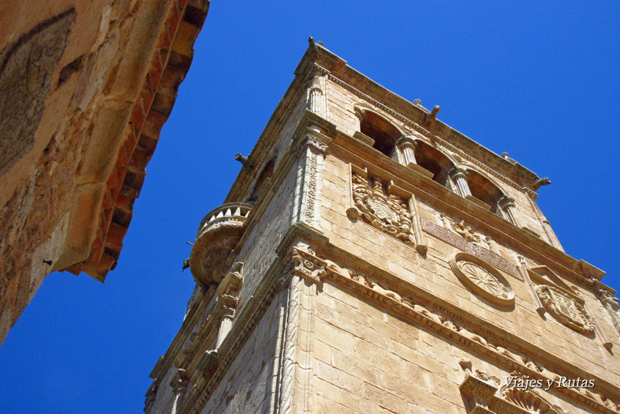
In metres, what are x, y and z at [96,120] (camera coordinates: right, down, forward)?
(-1.30, -0.52, 3.72)

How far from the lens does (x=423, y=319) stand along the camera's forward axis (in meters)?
8.30

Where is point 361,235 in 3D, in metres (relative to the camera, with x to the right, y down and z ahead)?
(0.80, 0.44, 9.55)

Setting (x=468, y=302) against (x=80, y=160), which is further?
(x=468, y=302)

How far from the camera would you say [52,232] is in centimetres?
339

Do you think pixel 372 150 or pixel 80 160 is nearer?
pixel 80 160

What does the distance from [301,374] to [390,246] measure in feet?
12.9

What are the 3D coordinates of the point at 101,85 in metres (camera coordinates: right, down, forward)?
(-1.13, -0.66, 3.32)

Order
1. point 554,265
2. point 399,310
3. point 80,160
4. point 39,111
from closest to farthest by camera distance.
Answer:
point 39,111, point 80,160, point 399,310, point 554,265

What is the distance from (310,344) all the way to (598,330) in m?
7.19

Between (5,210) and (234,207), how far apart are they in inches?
471

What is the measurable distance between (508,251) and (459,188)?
3.10 meters

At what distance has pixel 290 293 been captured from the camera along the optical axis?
7.35 metres

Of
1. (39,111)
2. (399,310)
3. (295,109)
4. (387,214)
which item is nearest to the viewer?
(39,111)

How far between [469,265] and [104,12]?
352 inches

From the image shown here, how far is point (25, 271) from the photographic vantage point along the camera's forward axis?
9.72ft

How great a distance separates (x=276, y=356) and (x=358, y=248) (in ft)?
9.70

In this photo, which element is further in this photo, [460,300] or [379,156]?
[379,156]

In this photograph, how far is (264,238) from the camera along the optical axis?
10789 mm

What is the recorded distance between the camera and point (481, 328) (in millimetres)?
8922

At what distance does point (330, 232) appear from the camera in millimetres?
9133

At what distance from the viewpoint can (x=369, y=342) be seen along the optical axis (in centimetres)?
734

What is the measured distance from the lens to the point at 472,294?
9.94 metres
